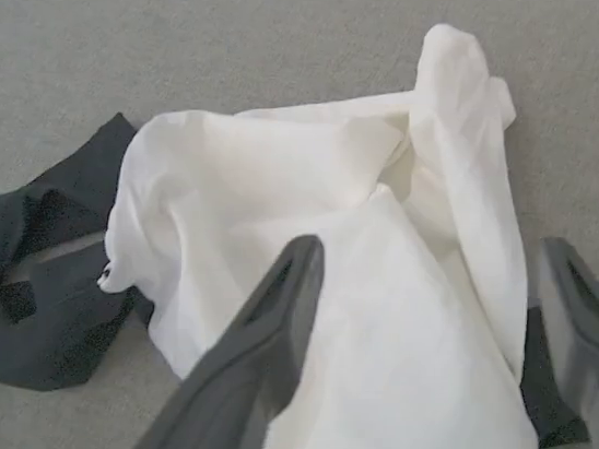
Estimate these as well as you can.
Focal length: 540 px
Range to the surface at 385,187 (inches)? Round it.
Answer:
10 inches
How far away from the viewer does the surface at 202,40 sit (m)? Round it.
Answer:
0.41 metres
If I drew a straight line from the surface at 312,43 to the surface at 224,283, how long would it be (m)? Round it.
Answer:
0.19 metres
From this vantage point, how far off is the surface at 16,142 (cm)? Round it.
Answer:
41 centimetres
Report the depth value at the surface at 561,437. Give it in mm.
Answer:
231 millimetres
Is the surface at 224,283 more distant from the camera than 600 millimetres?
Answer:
no
